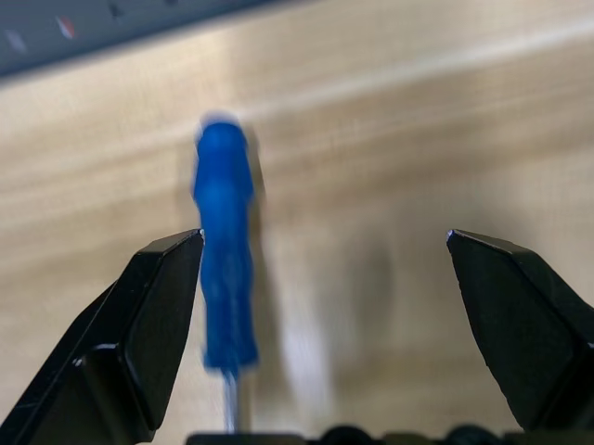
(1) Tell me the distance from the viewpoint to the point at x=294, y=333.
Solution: 13.8 cm
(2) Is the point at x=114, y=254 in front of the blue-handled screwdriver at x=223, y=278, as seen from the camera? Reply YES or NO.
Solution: NO
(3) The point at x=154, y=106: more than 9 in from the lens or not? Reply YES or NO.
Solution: NO
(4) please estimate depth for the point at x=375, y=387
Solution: 12.9 cm
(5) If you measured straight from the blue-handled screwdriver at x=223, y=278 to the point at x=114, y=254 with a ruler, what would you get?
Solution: 6.2 cm
